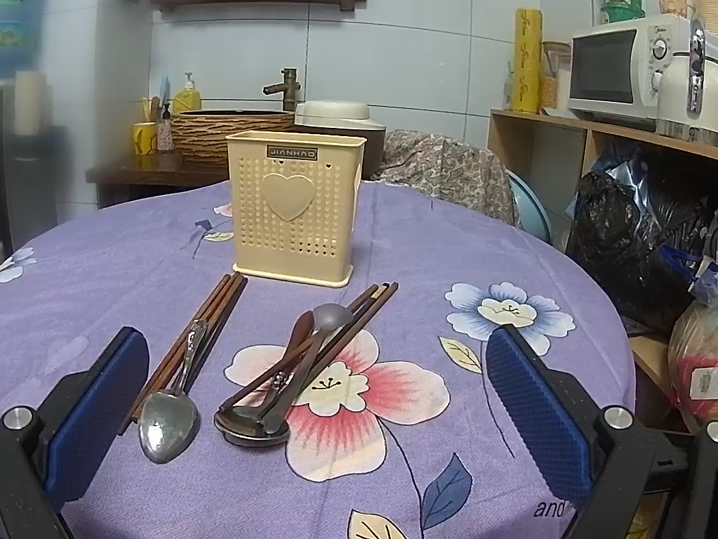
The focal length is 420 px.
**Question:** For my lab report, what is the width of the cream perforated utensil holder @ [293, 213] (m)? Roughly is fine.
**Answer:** approx. 0.13 m

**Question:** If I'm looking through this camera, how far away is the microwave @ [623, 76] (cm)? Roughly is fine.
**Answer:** approx. 78 cm

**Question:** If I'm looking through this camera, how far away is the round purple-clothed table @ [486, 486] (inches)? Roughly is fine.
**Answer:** approx. 8 in

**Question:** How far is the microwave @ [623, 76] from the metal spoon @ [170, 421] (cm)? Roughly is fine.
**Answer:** approx. 110 cm

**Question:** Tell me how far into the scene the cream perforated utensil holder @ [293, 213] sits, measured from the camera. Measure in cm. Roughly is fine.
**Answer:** approx. 44 cm

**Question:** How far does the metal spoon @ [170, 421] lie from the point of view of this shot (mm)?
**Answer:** approx. 230 mm

